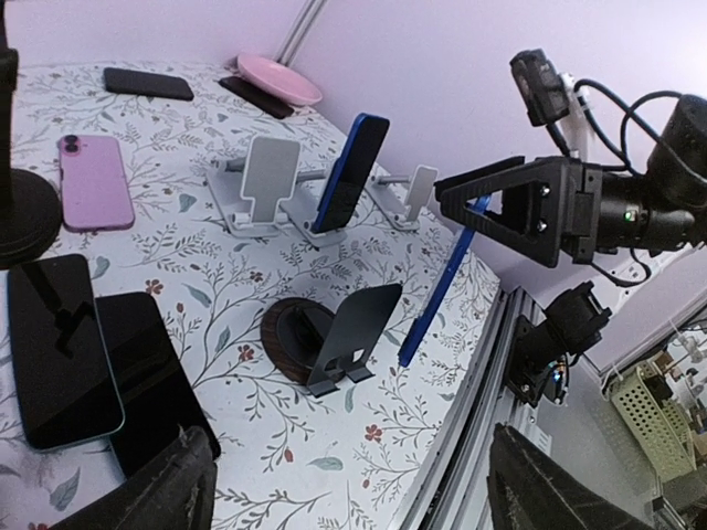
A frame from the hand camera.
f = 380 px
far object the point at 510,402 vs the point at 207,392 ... The point at 510,402.
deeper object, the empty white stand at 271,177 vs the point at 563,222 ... The empty white stand at 271,177.
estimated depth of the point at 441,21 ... 62.2cm.
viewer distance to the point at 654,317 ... 59.4cm.
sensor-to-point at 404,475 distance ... 29.2cm.
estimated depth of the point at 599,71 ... 51.4cm.
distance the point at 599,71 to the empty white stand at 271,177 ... 60.0cm.
